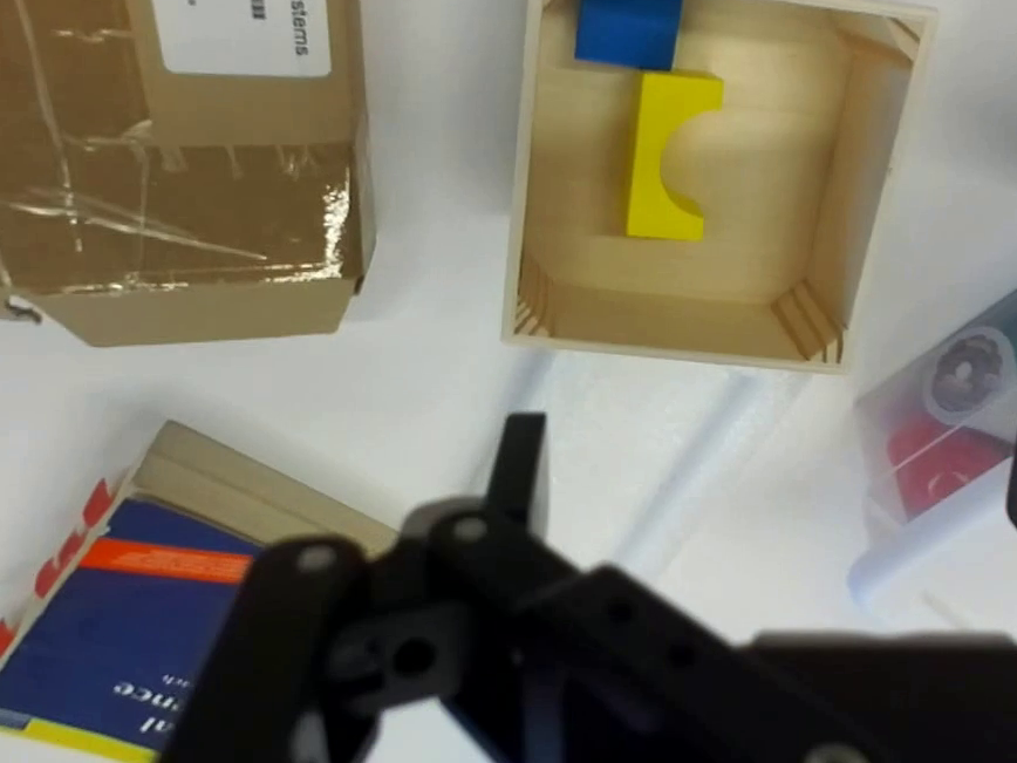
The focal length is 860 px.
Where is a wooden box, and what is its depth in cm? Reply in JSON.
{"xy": [736, 297], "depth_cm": 39.9}
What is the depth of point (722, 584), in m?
0.540
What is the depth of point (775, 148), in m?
0.363
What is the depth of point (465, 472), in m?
0.472
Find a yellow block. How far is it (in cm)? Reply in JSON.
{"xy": [680, 95], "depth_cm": 32.9}
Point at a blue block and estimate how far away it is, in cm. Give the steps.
Pixel: (633, 9)
Endpoints: (580, 16), (678, 31)
Span in the image = √((678 - 580)² + (31 - 16)²) = 99 px
True span ≈ 3.6 cm
Distance = focal length · true span / span in the image = 860 · 3.6 / 99 = 31.3 cm
